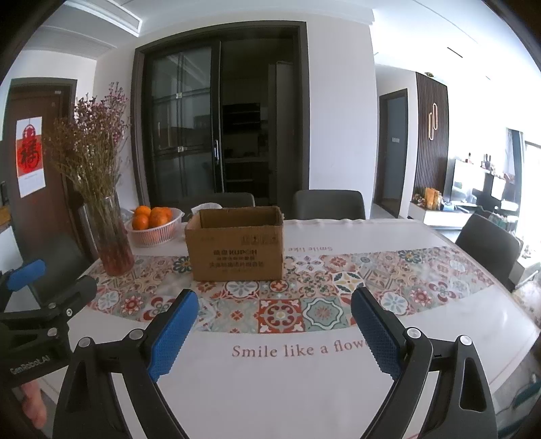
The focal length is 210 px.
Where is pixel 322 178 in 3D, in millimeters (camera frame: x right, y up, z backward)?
(405, 448, -1651)

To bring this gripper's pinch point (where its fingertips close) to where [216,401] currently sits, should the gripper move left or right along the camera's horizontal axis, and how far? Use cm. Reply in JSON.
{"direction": "left", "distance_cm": 9.0}

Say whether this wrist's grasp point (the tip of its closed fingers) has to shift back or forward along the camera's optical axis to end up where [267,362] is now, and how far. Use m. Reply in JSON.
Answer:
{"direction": "forward", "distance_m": 0.183}

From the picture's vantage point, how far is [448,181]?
230.2 cm

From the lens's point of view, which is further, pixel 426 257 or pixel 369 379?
pixel 426 257

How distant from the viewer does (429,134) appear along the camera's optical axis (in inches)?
80.10

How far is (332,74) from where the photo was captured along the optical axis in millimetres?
1271

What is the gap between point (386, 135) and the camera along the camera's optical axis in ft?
10.327

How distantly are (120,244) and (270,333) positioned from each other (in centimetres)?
51.5

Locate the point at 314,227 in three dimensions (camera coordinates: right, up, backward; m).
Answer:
(0.166, 0.021, -0.834)

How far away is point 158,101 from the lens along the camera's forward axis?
4.624 feet

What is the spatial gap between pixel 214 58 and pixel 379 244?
1868mm

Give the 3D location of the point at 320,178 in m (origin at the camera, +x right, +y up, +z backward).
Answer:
(0.384, 0.449, -1.647)

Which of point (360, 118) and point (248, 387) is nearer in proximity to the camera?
point (248, 387)

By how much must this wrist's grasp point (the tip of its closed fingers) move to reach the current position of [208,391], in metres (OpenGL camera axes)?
(-0.106, -0.219, -0.121)

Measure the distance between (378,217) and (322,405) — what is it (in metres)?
3.237

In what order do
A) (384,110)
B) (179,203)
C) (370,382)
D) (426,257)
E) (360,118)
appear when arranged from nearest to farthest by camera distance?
(370,382)
(426,257)
(179,203)
(360,118)
(384,110)

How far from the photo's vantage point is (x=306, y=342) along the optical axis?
350mm

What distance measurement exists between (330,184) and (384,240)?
1.055 meters

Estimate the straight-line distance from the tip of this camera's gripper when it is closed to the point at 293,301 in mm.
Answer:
349

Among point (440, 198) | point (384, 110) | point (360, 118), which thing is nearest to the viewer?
point (360, 118)

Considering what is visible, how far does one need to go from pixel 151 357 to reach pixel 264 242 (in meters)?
0.414

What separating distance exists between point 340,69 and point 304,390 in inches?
75.89

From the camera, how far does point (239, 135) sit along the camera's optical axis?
10.706 feet

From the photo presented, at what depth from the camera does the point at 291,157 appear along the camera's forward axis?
1.793m

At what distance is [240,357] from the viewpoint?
1.052ft
